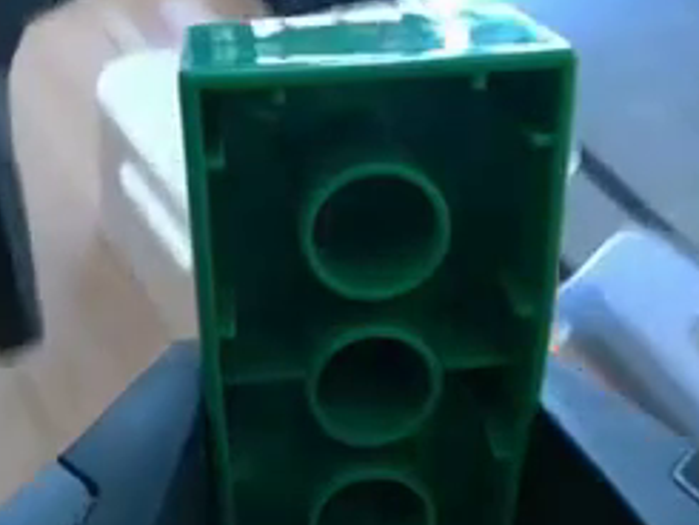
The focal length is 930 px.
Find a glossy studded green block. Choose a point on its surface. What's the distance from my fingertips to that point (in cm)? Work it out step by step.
Where the fingertips would meet: pixel (343, 380), depth ≈ 10.9 cm
Glossy studded green block: pixel (375, 124), depth ≈ 8.2 cm
Forward = object depth - fingertip depth = 8.2 - 10.9 = -2.7 cm
Right of the fingertips ≈ 0.0 cm
Down from the fingertips ≈ -2.7 cm
Straight-line distance = sqrt(forward^2 + right^2 + down^2) = sqrt((-2.7)^2 + 0.0^2 + (-2.7)^2) = 3.8 cm
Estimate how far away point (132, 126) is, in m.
0.382
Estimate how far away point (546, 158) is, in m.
0.077
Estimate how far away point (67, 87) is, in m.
0.509
